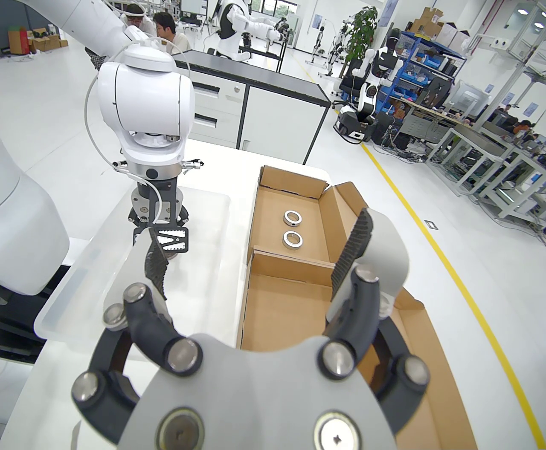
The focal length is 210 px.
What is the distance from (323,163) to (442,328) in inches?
78.30

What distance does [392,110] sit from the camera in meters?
4.013

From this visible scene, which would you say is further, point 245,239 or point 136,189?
point 245,239

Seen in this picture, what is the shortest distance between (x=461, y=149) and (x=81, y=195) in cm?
571.6

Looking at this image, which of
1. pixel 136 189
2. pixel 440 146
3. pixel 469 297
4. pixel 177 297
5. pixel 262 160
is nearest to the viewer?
pixel 136 189

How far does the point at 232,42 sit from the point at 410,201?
2804 millimetres

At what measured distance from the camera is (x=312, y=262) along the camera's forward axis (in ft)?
1.331

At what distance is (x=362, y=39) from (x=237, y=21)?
12.340 ft

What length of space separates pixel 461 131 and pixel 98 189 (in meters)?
4.929

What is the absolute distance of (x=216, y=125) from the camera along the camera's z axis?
1.012 metres

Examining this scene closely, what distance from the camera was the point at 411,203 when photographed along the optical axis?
2.391 metres

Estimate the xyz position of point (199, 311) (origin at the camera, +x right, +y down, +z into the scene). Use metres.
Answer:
(-0.112, 0.165, 0.356)

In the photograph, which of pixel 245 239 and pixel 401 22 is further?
pixel 401 22

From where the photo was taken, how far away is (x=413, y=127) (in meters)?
3.579

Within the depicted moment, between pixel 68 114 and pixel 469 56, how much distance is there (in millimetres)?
7313

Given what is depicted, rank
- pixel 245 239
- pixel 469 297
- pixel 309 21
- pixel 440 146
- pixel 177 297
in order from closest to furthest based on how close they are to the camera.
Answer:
pixel 177 297 < pixel 245 239 < pixel 469 297 < pixel 440 146 < pixel 309 21

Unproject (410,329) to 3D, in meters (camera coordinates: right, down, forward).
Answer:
(0.350, 0.266, 0.463)

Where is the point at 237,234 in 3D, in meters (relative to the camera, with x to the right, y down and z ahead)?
(-0.064, 0.042, 0.495)

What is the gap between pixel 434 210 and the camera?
241.2 cm

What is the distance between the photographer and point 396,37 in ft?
8.679

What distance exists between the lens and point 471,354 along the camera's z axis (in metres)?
1.188

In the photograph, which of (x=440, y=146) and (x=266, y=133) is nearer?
(x=266, y=133)

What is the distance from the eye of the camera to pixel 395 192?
2.489 metres
